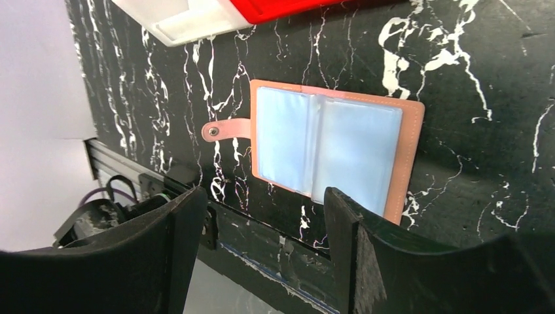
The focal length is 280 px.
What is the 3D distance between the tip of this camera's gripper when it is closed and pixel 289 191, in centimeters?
14.8

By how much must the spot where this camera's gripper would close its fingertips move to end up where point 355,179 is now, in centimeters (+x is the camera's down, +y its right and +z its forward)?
(-0.1, 7.2, 8.4)

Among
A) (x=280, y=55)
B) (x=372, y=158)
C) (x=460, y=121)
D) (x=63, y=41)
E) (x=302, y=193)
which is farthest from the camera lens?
(x=63, y=41)

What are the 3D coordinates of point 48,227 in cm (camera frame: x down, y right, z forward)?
(14.5, -49.0, 59.7)

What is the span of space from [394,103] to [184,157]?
294 mm

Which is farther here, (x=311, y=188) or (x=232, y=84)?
(x=232, y=84)

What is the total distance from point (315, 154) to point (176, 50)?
0.220 m

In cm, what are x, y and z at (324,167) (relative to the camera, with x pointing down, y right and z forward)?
(0.7, 4.1, 24.8)

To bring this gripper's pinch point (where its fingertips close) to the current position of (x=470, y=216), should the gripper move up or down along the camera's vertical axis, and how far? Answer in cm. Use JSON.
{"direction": "down", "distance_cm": 2.2}

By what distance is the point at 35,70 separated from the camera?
0.508m

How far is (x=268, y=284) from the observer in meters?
0.364

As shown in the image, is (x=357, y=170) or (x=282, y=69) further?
(x=282, y=69)

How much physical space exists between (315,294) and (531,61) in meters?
0.279

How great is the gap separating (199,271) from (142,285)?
435 millimetres

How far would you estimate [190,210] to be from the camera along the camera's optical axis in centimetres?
12.2

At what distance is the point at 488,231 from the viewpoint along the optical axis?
19.2 cm

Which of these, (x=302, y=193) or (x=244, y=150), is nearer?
(x=302, y=193)

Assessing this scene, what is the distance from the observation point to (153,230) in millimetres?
87

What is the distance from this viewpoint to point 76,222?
350mm

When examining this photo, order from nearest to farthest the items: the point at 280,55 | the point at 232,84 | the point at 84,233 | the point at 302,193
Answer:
the point at 280,55 < the point at 302,193 < the point at 232,84 < the point at 84,233

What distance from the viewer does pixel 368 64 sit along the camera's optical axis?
0.209m

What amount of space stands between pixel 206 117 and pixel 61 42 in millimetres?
401

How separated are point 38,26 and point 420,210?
656 mm

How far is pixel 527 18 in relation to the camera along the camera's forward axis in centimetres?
15.1

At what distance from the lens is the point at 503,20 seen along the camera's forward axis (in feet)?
0.515

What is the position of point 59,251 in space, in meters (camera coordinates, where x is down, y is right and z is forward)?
(0.020, -0.047, 0.060)

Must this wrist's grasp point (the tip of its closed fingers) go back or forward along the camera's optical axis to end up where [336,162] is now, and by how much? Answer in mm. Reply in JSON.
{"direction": "forward", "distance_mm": 91}
